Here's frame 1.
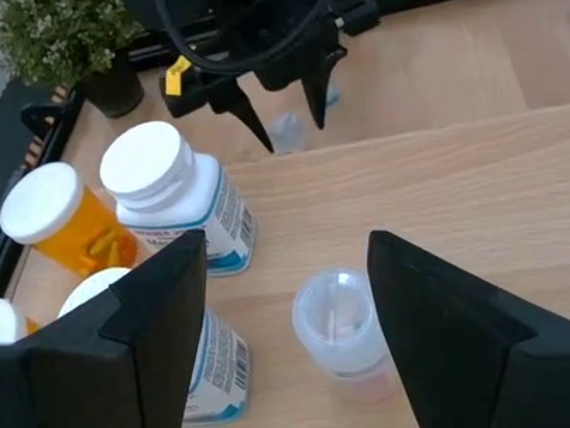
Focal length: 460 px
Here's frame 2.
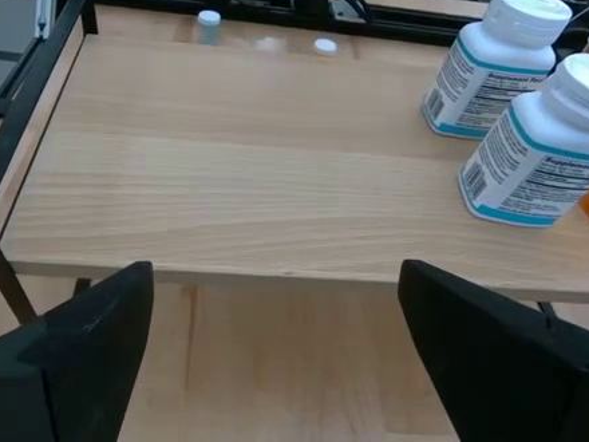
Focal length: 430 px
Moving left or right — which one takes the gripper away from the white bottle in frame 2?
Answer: Left.
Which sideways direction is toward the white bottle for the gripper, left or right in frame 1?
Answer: Left.
